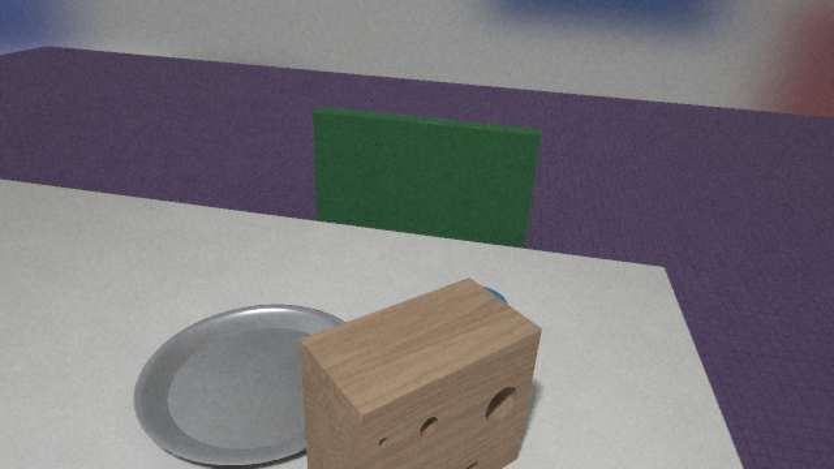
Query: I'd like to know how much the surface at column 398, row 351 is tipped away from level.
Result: 0°
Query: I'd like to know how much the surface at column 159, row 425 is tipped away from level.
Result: 20°
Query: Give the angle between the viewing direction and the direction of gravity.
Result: 62°
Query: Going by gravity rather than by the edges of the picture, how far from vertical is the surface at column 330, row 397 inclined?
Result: 0°
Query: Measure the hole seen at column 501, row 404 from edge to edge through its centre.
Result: 2.3 centimeters
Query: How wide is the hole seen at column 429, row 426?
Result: 1.1 centimeters
